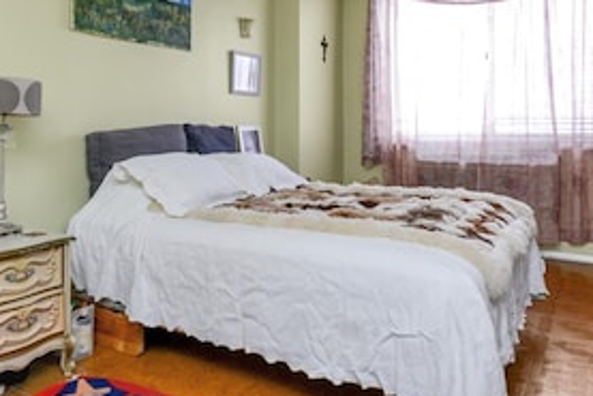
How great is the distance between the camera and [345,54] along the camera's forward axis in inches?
217

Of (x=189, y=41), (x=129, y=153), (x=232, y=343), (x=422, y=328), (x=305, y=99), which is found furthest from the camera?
(x=305, y=99)

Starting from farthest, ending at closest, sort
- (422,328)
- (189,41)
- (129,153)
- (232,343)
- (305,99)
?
(305,99), (189,41), (129,153), (232,343), (422,328)

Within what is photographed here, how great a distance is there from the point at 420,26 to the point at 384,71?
530 millimetres

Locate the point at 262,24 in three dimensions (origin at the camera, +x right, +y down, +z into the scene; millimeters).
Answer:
(-320, -1556, 4640)

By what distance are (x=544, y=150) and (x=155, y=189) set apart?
338 cm

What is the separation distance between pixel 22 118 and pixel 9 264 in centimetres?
89

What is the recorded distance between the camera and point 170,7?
3540 millimetres

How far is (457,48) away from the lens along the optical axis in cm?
486

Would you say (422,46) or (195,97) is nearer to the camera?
(195,97)

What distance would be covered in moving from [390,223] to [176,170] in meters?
1.22

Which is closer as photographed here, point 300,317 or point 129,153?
point 300,317

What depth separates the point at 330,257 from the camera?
219cm

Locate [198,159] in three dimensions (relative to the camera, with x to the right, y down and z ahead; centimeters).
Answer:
(-61, -25, 321)

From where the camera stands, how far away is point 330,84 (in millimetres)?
5364

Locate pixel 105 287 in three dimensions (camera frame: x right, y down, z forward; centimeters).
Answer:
(-97, 44, 273)

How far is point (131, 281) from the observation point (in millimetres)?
2660

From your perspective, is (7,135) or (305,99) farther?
(305,99)

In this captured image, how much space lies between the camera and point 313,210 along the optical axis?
2794mm

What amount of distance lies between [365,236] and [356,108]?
11.4ft

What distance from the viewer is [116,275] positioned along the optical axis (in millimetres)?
2697

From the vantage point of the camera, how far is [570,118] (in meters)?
4.59

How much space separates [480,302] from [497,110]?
326cm
